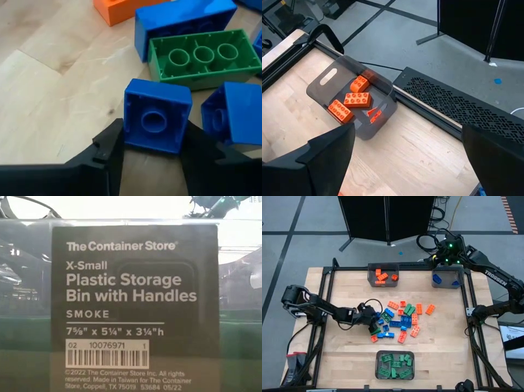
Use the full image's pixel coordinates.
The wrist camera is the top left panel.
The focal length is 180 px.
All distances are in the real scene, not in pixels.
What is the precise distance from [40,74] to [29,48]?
0.091 feet

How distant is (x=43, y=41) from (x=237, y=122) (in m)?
0.146

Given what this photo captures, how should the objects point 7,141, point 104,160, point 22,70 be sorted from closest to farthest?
point 104,160 → point 7,141 → point 22,70

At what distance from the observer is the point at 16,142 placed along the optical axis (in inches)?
4.28

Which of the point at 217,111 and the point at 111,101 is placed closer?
the point at 217,111

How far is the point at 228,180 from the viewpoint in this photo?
0.050m

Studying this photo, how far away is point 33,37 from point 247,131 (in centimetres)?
16.1

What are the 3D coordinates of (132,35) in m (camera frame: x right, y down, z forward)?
(0.001, -0.051, 0.145)

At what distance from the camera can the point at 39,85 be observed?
125mm

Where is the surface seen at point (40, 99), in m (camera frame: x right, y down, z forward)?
(-0.062, 0.001, 0.121)

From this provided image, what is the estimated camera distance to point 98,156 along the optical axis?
6.3 centimetres

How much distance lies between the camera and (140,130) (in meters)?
0.098

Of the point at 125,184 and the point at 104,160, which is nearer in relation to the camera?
the point at 104,160

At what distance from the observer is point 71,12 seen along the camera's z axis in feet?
0.508

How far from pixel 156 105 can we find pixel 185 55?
0.042 meters

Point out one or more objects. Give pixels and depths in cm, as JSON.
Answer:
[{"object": "square blue block", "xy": [156, 115], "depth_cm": 9.5}]

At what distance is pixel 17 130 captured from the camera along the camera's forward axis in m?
0.112

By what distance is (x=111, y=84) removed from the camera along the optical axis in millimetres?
126
